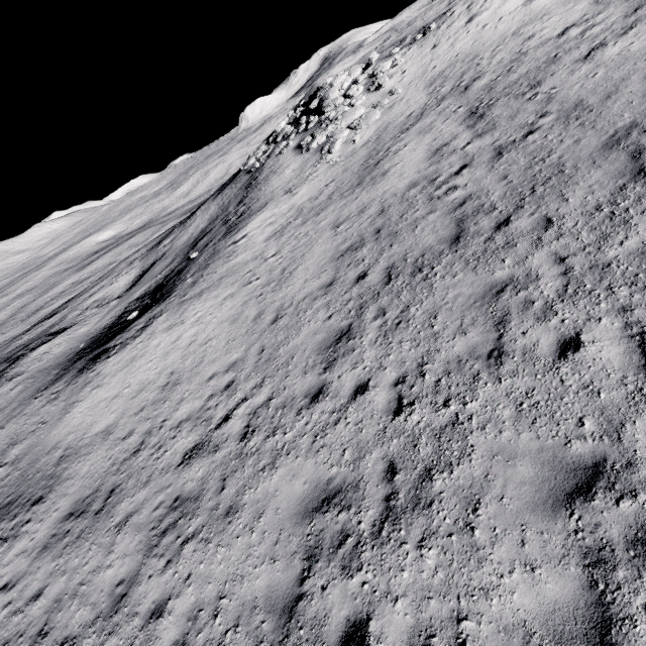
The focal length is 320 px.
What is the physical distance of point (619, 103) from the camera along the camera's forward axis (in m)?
9.33

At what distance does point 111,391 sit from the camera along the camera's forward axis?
13094 mm

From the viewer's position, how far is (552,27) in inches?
553

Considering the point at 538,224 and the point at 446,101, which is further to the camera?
the point at 446,101

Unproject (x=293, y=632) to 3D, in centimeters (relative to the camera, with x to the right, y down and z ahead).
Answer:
(-46, 480, 501)

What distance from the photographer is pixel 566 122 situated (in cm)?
1001

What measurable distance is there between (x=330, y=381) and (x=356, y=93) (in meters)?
20.6

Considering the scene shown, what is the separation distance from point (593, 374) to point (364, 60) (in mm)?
34503

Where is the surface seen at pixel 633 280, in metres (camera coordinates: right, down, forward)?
(5.83, -0.81, 6.07)

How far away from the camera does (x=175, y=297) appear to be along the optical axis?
1675 cm

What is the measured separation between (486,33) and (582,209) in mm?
15388

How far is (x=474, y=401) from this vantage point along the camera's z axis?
6082 millimetres

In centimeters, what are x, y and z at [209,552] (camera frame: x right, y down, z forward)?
(-231, 467, 657)

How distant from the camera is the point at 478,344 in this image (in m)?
6.77

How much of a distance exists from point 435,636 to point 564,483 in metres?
2.73

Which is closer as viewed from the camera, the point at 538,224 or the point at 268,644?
the point at 268,644

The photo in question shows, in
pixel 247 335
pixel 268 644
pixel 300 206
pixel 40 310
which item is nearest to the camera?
pixel 268 644

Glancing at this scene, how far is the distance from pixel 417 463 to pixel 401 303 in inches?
166

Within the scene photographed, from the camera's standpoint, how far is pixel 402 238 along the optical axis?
1057cm

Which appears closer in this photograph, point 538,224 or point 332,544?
point 332,544

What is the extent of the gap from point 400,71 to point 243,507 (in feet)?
78.6

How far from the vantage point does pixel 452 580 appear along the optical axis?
178 inches

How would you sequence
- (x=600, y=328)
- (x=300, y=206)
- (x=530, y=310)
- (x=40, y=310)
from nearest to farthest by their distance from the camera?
(x=600, y=328) < (x=530, y=310) < (x=300, y=206) < (x=40, y=310)
